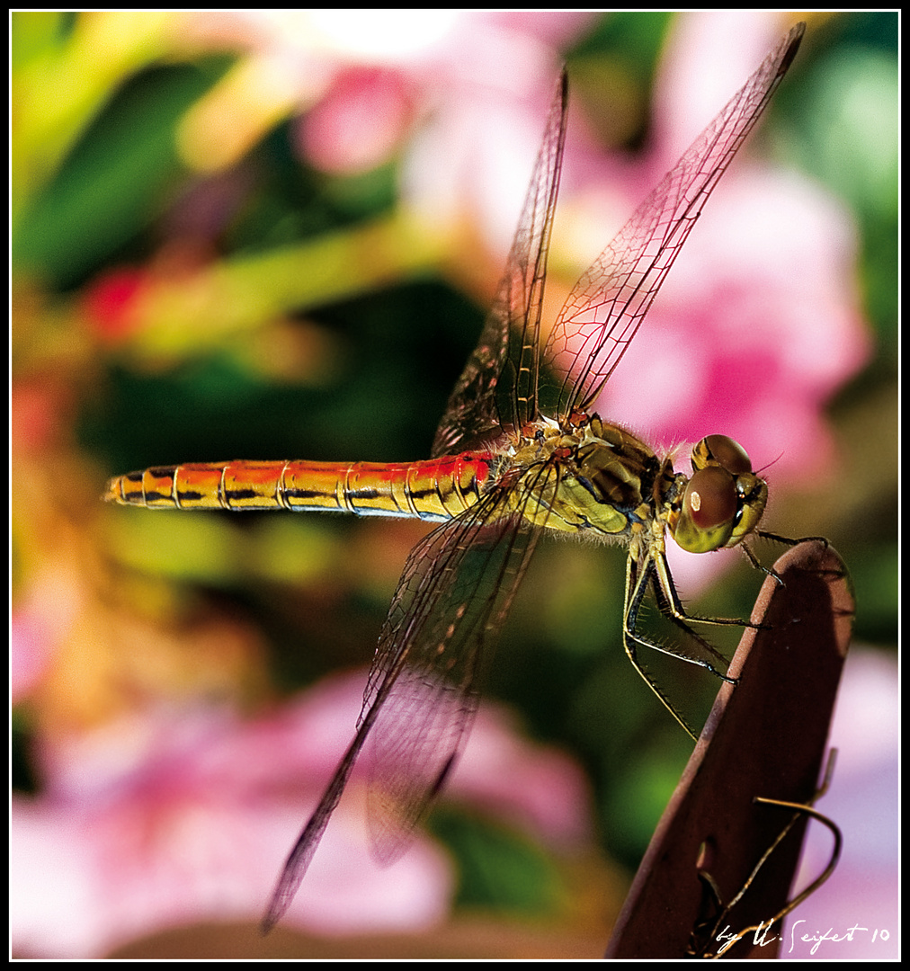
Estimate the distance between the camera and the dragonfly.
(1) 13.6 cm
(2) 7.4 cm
(2)

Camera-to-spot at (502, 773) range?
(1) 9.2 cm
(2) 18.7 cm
(1)

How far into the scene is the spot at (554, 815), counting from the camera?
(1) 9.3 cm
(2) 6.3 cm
(1)

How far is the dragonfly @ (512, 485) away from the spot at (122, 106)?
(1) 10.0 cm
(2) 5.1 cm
(2)

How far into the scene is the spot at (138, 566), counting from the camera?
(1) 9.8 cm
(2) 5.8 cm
(1)

